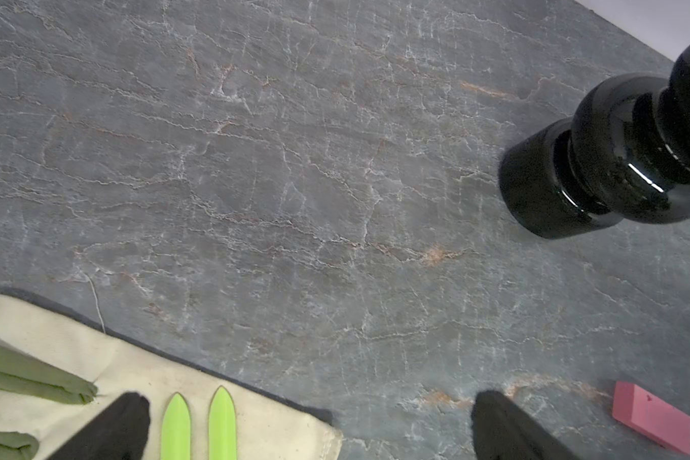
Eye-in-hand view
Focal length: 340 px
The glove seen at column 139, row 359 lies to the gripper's left.
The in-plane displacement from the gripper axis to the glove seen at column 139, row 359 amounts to 10.0 cm left and 7.9 cm down.
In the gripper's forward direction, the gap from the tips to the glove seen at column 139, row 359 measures 8.7 cm.
